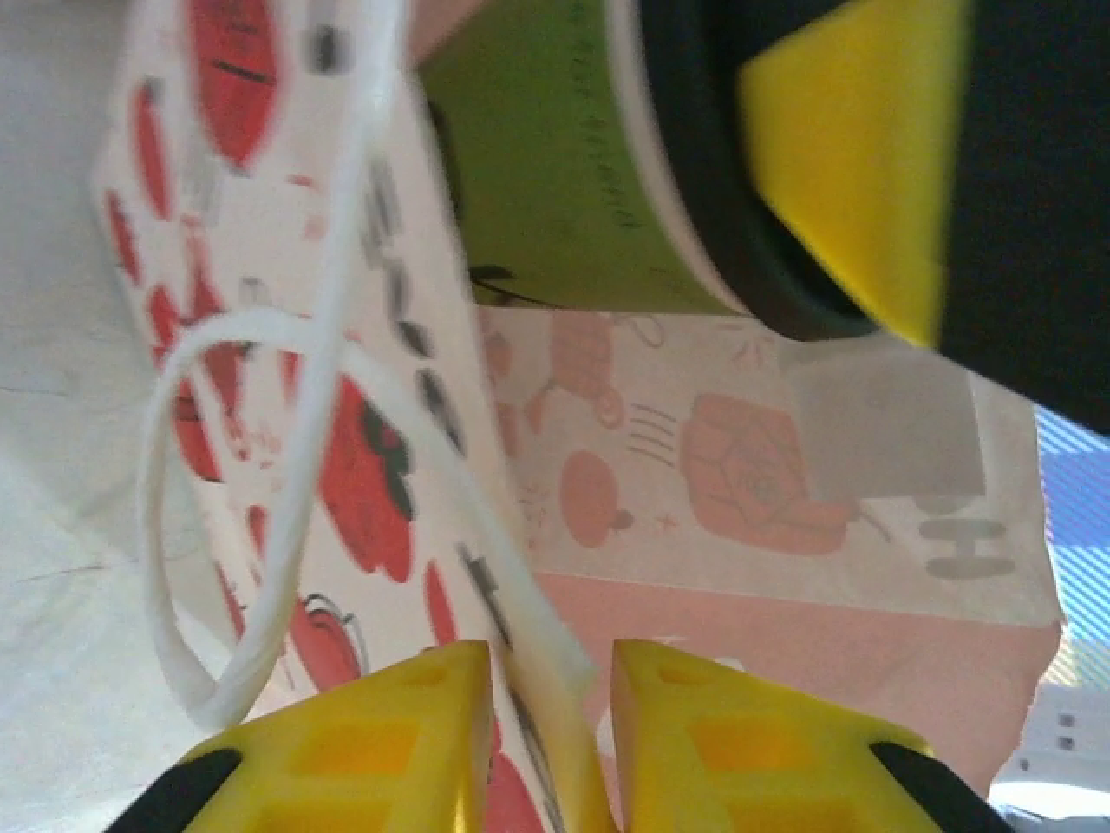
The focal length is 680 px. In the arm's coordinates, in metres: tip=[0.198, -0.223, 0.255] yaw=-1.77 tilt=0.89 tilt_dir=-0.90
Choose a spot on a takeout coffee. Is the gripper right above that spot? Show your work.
Takeout coffee: pixel (552, 165)
Where the gripper would land: (189, 589)
Gap right in the image ≈ 0.001 m
Gap up in the image ≈ 0.077 m
Image right, in the arm's axes = (cos(yaw), sin(yaw)) = (cos(-1.77), sin(-1.77)) = (-0.198, -0.980)
Image up, in the arm's axes = (-sin(yaw), cos(yaw)) = (0.980, -0.198)
Move = gap right × image right + gap up × image up = 0.001 × (-0.198, -0.980) + 0.077 × (0.980, -0.198) = (0.075, -0.016) m
Goal = tip + move = (0.198, -0.223) + (0.075, -0.016) = (0.273, -0.239) m
Distance to move = √(0.075² + (-0.016)²) = 0.077 m
Lined up (within 0.02 m)? 0.077 ≥ 0.02, so no
